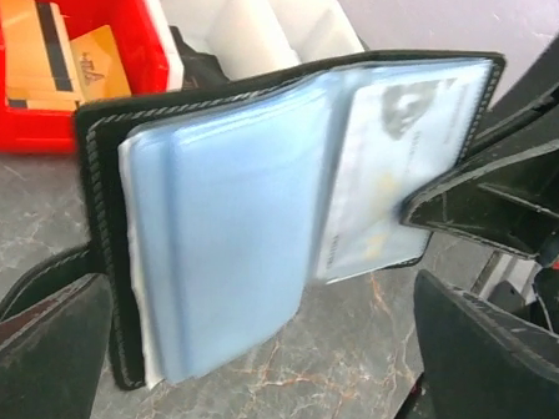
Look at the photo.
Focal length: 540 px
Question: To place the credit card at pixel (386, 173) at the card holder at pixel (100, 205), which direction across the image would it travel, left or right?
Answer: Left

Question: If the robot picked up the credit card at pixel (386, 173) and carried it to the card holder at pixel (100, 205), would that object end up farther from the camera or closer to it than where it started?
Answer: Closer

